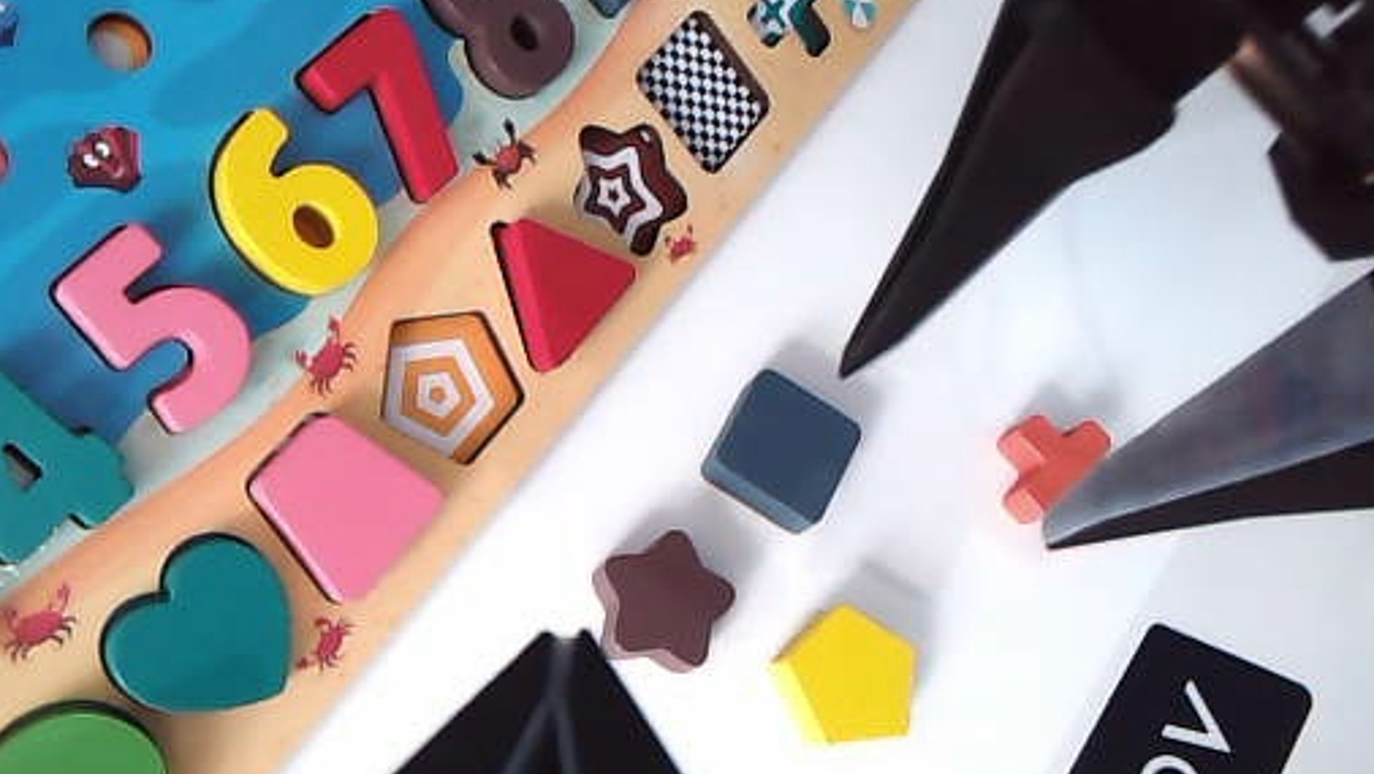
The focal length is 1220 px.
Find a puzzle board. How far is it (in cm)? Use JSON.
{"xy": [96, 262], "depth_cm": 24.4}
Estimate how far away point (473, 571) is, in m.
0.29
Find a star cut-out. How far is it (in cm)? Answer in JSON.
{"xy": [663, 601], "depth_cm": 29.4}
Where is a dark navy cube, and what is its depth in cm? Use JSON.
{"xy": [783, 446], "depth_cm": 31.5}
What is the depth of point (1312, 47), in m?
0.18
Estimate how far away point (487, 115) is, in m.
0.30
